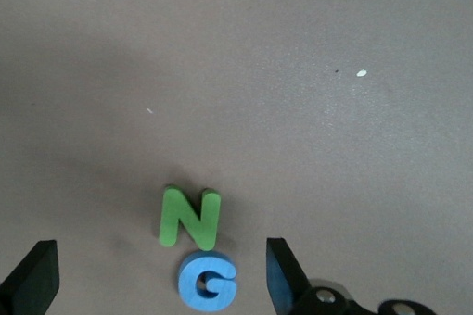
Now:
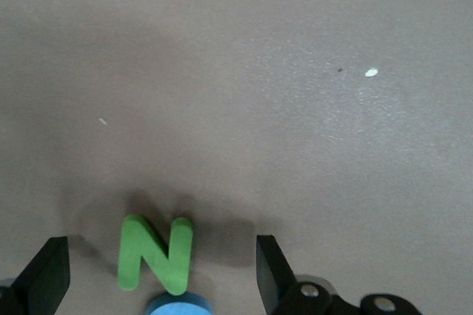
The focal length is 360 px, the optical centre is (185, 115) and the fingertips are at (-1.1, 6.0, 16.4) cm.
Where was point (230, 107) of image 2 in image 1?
[249, 99]
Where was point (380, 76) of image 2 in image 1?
[369, 76]
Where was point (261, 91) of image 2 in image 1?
[274, 87]
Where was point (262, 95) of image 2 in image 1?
[275, 91]
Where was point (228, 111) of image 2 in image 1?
[248, 103]
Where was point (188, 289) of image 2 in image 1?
[216, 246]
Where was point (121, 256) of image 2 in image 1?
[162, 217]
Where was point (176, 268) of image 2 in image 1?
[207, 228]
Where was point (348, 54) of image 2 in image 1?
[343, 58]
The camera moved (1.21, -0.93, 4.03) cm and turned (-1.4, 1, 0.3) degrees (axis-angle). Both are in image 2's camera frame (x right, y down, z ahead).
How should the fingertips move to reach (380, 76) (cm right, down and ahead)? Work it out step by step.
Same point in image 1: (369, 76)
Lens distortion: small
With the camera's turn undone = (369, 76) rotated by (1.4, -1, -0.3) degrees = (361, 67)
Shift in x = 361 - 380 = -19 px
Pixels from centre = 361 - 185 = 176 px
Depth = (focal length * move right - pixels from centre * move ahead) / shift = (360 * 1.21 - 176 * 4.03) / (-19) = (435.6 - 709.28) / (-19) = -273.68 / (-19) = 14.4 cm
Right of the camera = (x - centre x) * depth / focal length = (380 - 185) * 14.4 / 360 = 7.8 cm
Down from the camera = (y - centre y) * depth / focal length = (76 - 115) * 14.4 / 360 = -1.6 cm
From the fingertips = (right, down, depth) - fingertips = (7.8, -1.6, 14.4) - (-1.1, 6.0, 16.4) = (8.9, -7.6, -2.0) cm
Between the fingers? no
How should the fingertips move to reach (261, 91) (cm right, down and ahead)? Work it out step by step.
Same point in image 1: (274, 87)
Lens distortion: small
With the camera's turn undone = (274, 87) rotated by (1.4, -1, -0.3) degrees = (267, 78)
Shift in y = 78 - 91 = -13 px
Pixels from centre = 78 - 115 = -37 px
Depth = (focal length * move down - pixels from centre * move ahead) / shift = (360 * (-0.93) - (-37) * 4.03) / (-13) = (-334.8 - (-149.11)) / (-13) = -185.69 / (-13) = 14.3 cm
Right of the camera = (x - centre x) * depth / focal length = (261 - 185) * 14.3 / 360 = 3.0 cm
Down from the camera = (y - centre y) * depth / focal length = (91 - 115) * 14.3 / 360 = -1.0 cm
From the fingertips = (right, down, depth) - fingertips = (3.0, -1.0, 14.3) - (-1.1, 6.0, 16.4) = (4.1, -7.0, -2.1) cm
Between the fingers? no
